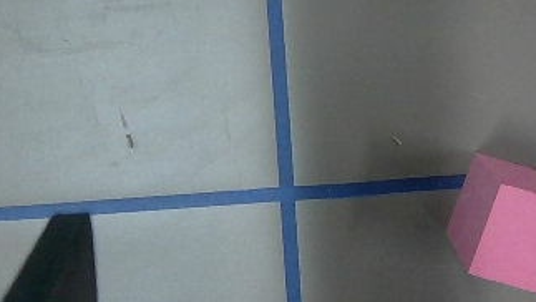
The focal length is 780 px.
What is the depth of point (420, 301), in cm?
52.9
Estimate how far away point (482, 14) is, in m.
0.499
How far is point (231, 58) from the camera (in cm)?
50.4
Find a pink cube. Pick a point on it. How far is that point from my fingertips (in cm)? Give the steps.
Where the fingertips would meet: pixel (326, 225), depth ≈ 15.9 cm
Pink cube: pixel (506, 223), depth ≈ 45.6 cm
Forward = object depth - fingertip depth = 45.6 - 15.9 = 29.7 cm
Right of the fingertips ≈ 12.7 cm
Down from the fingertips ≈ 7.1 cm
Straight-line distance = √(forward² + right² + down²) = √(29.7² + 12.7² + 7.1²) = 33.1 cm
